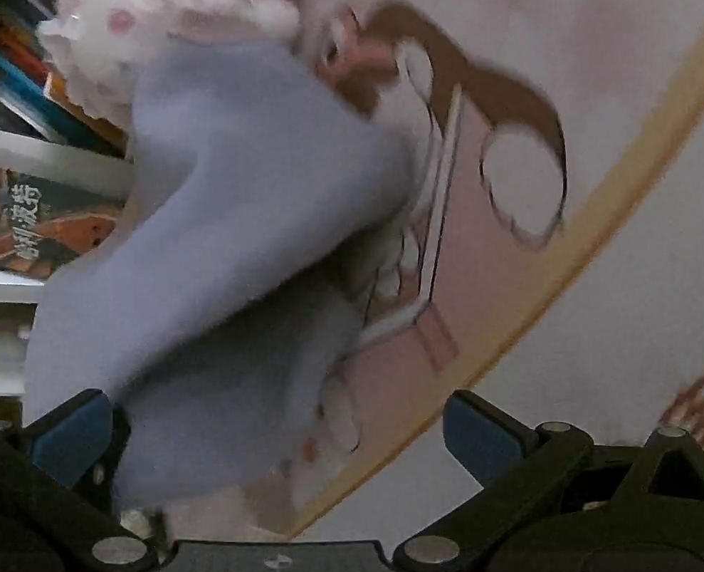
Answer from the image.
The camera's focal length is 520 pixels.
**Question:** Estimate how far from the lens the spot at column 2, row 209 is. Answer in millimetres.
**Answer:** 434 millimetres

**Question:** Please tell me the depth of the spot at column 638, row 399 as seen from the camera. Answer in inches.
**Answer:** 5.4 inches

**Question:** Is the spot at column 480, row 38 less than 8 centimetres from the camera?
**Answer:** no

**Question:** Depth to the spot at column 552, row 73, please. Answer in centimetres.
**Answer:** 16.2 centimetres

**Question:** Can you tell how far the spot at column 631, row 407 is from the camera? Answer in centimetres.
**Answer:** 13.8 centimetres

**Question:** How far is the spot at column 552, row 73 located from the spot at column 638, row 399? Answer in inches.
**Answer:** 4.2 inches

